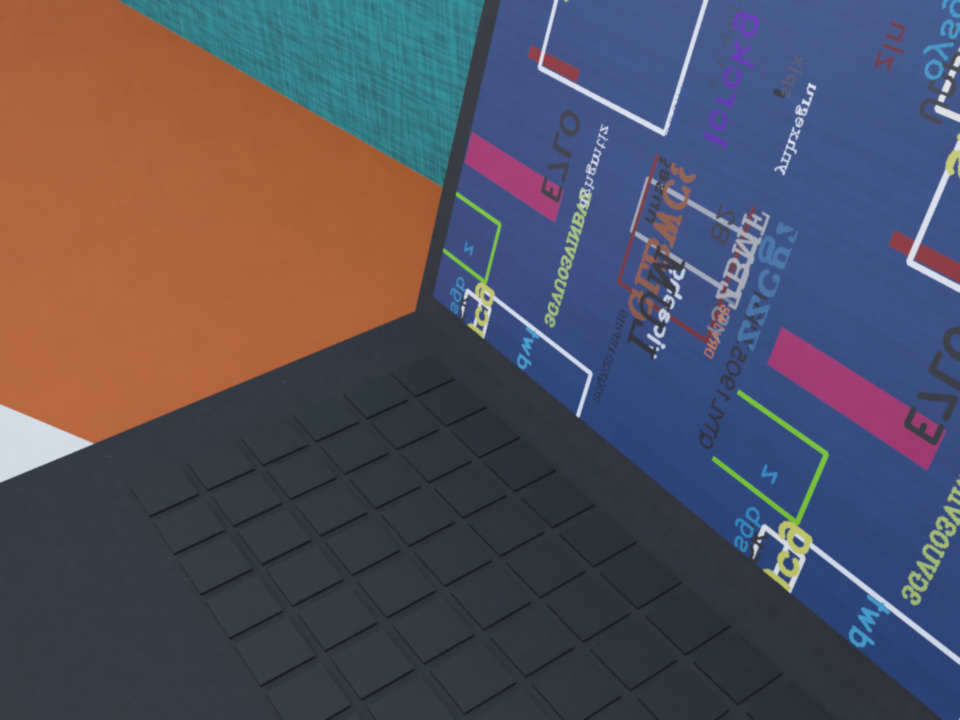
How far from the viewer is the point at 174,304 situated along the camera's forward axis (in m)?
0.461

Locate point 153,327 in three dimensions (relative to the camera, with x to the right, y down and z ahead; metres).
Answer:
(-0.127, -0.013, 0.449)

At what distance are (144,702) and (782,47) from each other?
233 millimetres

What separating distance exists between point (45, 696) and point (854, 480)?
0.214 meters

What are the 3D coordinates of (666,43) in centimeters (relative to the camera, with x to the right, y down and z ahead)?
(5.2, -8.8, 32.0)

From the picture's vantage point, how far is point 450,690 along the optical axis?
29.4 centimetres

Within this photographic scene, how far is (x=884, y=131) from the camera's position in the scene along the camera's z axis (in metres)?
0.269

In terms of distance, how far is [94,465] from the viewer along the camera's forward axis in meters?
0.368

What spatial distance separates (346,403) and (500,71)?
0.122 meters

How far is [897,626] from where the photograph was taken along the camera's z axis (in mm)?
281

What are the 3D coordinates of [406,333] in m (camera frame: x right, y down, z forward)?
(-0.027, -0.010, 0.419)

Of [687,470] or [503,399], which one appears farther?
[503,399]

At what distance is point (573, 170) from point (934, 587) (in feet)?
0.526

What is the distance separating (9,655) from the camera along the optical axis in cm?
30.9

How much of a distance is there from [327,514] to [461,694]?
0.253 ft

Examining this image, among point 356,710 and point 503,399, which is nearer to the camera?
point 356,710

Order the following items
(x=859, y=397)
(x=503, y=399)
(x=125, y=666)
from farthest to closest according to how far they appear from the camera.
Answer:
1. (x=503, y=399)
2. (x=125, y=666)
3. (x=859, y=397)

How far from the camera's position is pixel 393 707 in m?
0.291

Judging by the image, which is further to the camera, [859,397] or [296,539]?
[296,539]

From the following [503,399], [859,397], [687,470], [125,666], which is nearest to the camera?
[859,397]

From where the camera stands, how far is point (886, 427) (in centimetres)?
27.7

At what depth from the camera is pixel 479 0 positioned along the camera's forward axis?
0.452m

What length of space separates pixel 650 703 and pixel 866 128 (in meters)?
0.150
